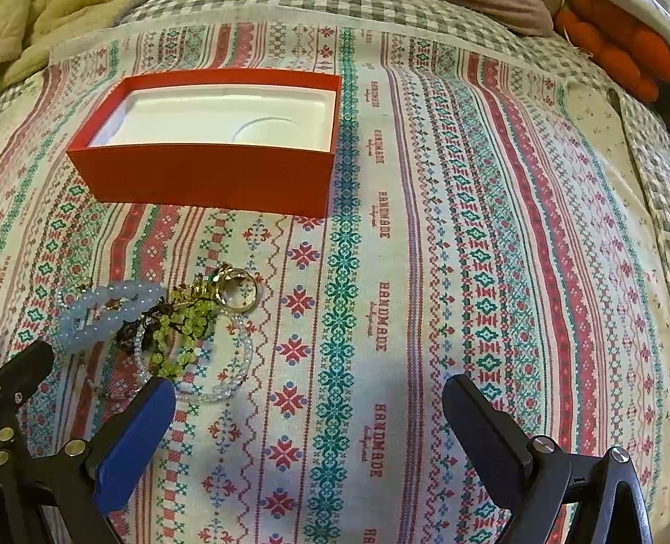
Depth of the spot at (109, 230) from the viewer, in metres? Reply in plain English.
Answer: Roughly 0.181 m.
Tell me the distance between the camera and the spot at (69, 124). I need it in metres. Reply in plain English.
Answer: Looks like 0.220 m.
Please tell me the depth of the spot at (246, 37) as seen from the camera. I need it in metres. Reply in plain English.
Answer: Close to 0.295 m.
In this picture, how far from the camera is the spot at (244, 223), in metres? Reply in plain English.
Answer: It's 0.194 m away.
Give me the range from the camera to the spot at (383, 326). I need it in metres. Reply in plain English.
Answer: Roughly 0.176 m.
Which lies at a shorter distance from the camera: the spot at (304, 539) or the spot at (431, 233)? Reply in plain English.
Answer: The spot at (304, 539) sits closer.
